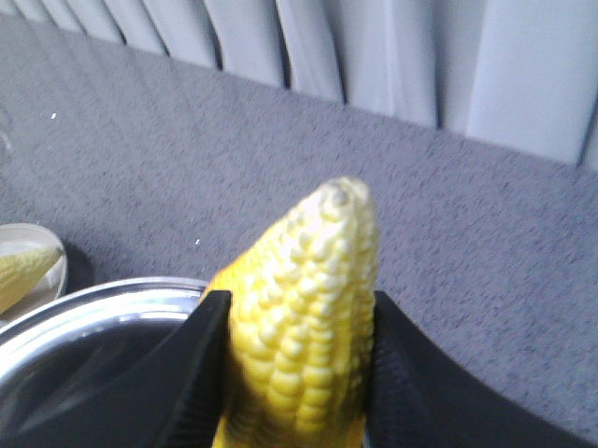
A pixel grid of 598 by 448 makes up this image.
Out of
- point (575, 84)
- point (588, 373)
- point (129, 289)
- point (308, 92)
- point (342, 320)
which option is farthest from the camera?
point (308, 92)

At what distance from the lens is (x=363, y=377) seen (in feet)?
0.333

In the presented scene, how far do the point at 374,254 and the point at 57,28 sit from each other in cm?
104.0

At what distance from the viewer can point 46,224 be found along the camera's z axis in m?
0.513

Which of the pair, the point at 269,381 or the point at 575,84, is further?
the point at 575,84

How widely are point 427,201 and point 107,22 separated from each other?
641 mm

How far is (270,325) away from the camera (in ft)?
0.307

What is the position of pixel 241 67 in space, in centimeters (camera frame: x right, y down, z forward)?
(-7.7, -19.8, 64.1)

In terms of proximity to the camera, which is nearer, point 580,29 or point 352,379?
point 352,379

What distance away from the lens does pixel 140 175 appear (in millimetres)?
545

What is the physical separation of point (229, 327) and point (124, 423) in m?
0.040

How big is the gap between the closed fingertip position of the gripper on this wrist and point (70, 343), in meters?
0.180

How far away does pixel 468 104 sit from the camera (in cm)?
44.0

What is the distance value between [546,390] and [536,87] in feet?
0.753

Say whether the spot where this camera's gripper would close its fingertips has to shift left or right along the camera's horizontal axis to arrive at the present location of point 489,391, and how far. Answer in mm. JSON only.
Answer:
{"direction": "right", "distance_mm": 30}

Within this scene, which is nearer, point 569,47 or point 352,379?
point 352,379

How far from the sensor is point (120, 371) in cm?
24.7

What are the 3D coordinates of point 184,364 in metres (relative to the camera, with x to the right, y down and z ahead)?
(-0.019, 0.027, 0.080)

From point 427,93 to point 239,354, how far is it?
413 millimetres

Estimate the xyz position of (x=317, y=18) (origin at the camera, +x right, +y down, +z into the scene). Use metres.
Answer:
(0.020, -0.199, 0.479)

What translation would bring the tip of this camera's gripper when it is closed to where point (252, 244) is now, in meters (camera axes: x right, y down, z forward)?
(-0.042, 0.001, 0.315)

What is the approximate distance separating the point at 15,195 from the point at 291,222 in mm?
584

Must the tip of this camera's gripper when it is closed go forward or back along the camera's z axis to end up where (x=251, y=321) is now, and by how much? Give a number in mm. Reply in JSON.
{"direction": "back", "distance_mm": 24}

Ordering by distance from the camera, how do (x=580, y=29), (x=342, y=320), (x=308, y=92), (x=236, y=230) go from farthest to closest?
1. (x=308, y=92)
2. (x=236, y=230)
3. (x=580, y=29)
4. (x=342, y=320)

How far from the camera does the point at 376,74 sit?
0.500 meters

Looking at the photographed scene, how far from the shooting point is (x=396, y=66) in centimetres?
45.0

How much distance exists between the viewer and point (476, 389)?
0.075 metres
